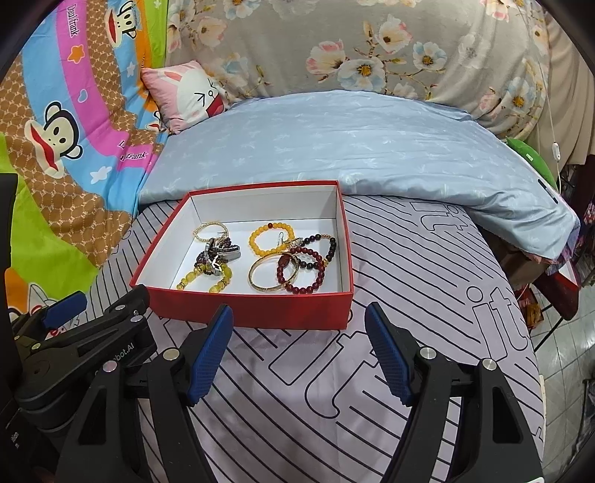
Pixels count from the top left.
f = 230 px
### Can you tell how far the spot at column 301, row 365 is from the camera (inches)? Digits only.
7.9

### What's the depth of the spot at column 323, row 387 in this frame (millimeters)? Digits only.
183

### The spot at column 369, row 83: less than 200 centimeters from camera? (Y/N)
Y

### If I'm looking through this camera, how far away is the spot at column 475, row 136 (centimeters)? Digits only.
61.9

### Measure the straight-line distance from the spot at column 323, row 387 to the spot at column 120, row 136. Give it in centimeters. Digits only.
77.4

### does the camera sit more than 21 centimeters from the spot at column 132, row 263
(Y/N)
Y

